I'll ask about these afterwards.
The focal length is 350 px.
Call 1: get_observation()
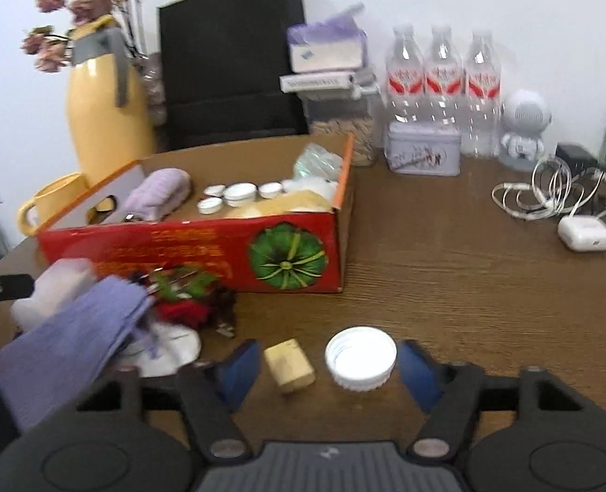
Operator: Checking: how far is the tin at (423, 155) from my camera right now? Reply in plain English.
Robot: From where the picture was taken, the tin at (423, 155) is about 44.2cm away.
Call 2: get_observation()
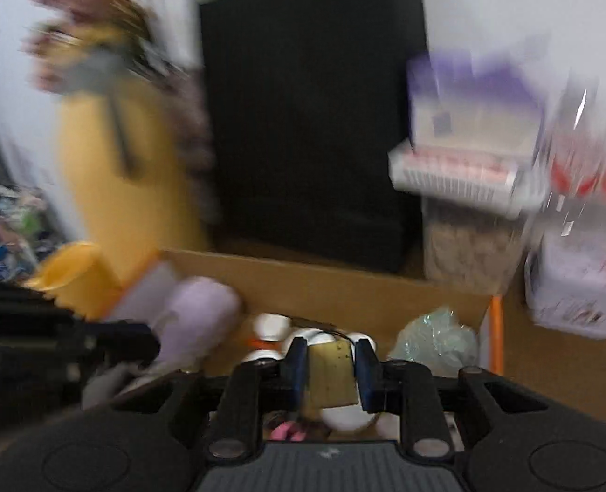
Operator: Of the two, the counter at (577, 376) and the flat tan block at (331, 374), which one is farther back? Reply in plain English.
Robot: Of the counter at (577, 376) and the flat tan block at (331, 374), the camera is farther from the counter.
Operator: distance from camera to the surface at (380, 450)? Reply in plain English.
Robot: From the look of it, the surface at (380, 450) is 5.4cm from the camera.
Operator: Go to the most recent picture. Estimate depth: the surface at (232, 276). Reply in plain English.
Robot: The estimated depth of the surface at (232, 276) from the camera is 32.6cm.
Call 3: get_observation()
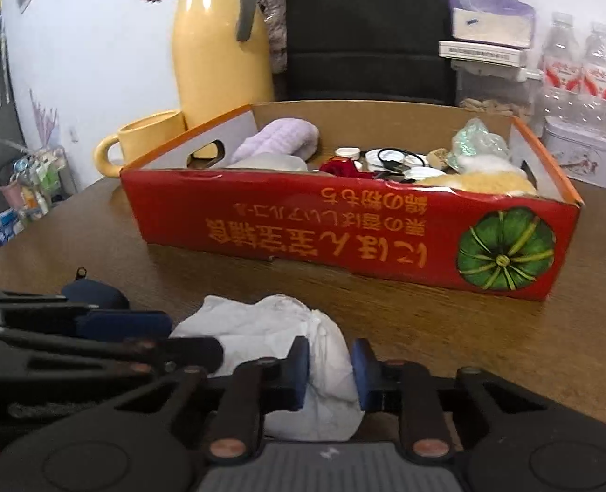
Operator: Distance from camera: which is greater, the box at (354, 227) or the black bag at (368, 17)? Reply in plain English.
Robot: In this photo, of the box at (354, 227) and the black bag at (368, 17), the more distant one is the black bag.
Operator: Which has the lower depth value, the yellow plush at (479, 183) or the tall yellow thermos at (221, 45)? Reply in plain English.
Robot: Of the yellow plush at (479, 183) and the tall yellow thermos at (221, 45), the camera is closer to the yellow plush.
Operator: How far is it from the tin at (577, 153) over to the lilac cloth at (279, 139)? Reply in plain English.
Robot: The direct distance between the tin at (577, 153) and the lilac cloth at (279, 139) works out to 35.1cm.
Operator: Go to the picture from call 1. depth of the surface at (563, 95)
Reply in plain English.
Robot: From the lens, the surface at (563, 95) is about 41.8cm away.
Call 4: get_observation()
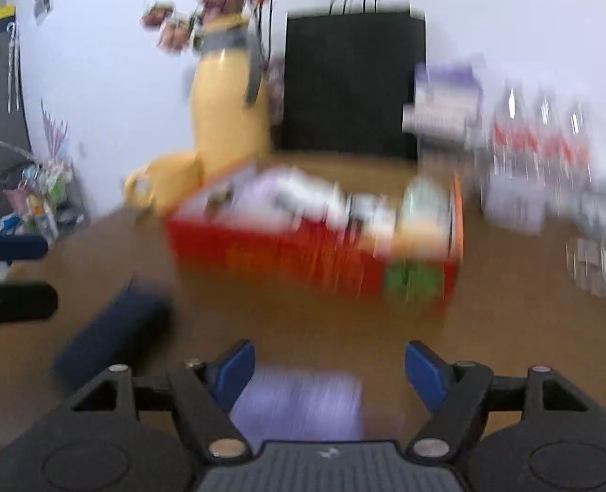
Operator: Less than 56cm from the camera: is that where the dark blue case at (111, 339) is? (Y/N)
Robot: Y.
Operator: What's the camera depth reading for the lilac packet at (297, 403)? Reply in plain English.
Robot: The lilac packet at (297, 403) lies at roughly 22.8cm from the camera.
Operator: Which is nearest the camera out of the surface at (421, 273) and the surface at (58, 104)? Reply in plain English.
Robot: When the surface at (421, 273) and the surface at (58, 104) are compared by distance to the camera, the closer is the surface at (421, 273).
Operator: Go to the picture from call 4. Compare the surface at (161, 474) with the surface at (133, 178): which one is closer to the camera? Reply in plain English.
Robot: In the depth comparison of the surface at (161, 474) and the surface at (133, 178), the closer one is the surface at (161, 474).
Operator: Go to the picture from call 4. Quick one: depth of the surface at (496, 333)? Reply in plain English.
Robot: The depth of the surface at (496, 333) is 27.6cm.
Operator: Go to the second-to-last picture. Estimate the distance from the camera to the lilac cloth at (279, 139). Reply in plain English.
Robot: The camera sees the lilac cloth at (279, 139) at a depth of 34.7cm.
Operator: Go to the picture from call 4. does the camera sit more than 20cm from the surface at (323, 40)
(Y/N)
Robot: Y.
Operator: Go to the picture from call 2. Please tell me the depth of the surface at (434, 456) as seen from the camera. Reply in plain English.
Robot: From the look of it, the surface at (434, 456) is 5.0cm from the camera.
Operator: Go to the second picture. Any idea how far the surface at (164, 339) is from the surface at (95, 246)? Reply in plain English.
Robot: Taking depth into account, the surface at (164, 339) and the surface at (95, 246) are 17.0cm apart.
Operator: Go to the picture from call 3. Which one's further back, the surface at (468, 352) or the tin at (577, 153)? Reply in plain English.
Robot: In terms of distance to the camera, between the surface at (468, 352) and the tin at (577, 153) the larger belongs to the tin at (577, 153).
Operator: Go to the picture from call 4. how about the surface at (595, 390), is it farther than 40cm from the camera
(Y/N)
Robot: N.
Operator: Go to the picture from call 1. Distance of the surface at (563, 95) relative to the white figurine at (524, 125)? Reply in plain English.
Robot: The distance separating the white figurine at (524, 125) and the surface at (563, 95) is roughly 12.1cm.
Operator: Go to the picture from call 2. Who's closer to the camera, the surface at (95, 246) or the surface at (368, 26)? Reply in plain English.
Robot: The nearer to the camera, of the surface at (95, 246) and the surface at (368, 26), is the surface at (368, 26).
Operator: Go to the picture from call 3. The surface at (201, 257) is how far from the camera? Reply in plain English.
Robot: The surface at (201, 257) appears at a camera distance of 25.5cm.
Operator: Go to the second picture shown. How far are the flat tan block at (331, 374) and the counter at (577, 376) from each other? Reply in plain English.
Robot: Between the flat tan block at (331, 374) and the counter at (577, 376), the distance is 24.4cm.
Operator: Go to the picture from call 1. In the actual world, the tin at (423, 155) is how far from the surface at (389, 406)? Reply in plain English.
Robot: The direct distance between the tin at (423, 155) and the surface at (389, 406) works out to 36.3cm.
